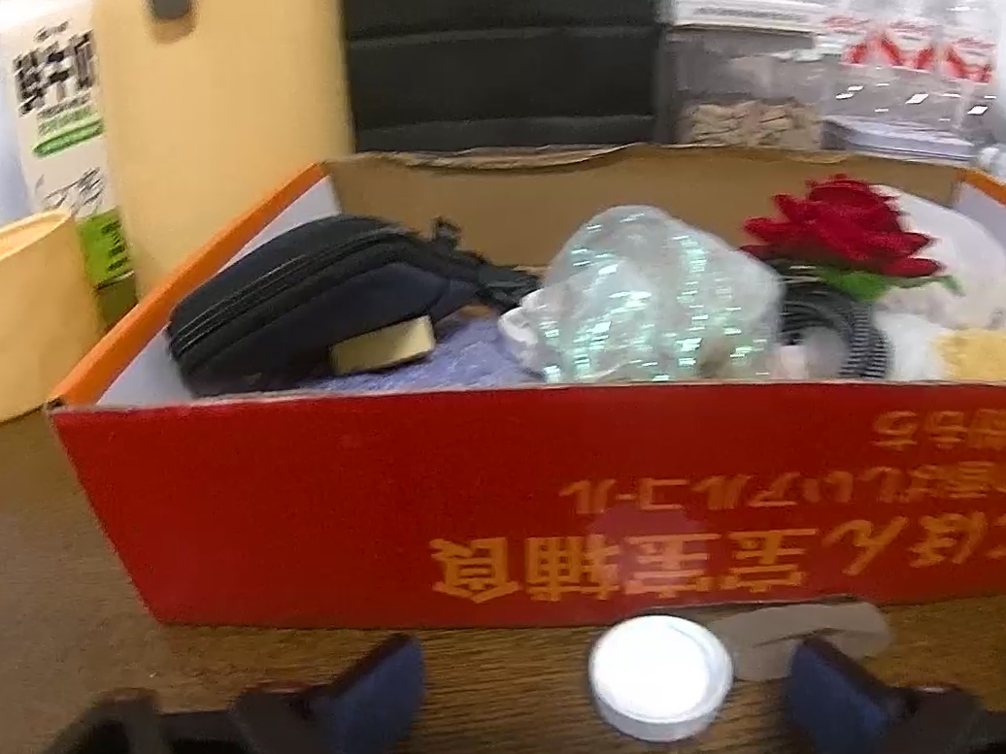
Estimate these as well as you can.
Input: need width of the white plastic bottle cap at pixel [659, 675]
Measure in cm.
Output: 3.1 centimeters.
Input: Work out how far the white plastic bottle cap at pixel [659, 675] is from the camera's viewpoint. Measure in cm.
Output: 15.2 centimeters.
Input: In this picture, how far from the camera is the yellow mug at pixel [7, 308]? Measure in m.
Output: 0.235 meters.
